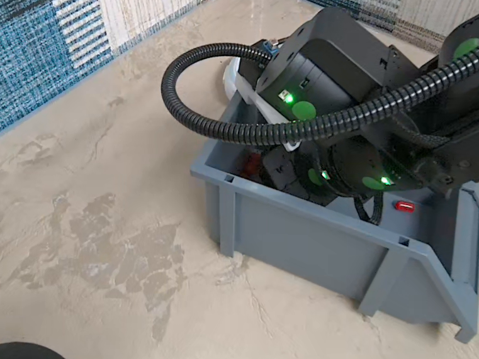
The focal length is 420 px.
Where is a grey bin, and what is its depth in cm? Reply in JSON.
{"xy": [405, 267], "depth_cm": 31.9}
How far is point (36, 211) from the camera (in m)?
0.481
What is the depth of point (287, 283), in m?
0.412
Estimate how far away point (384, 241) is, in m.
0.306
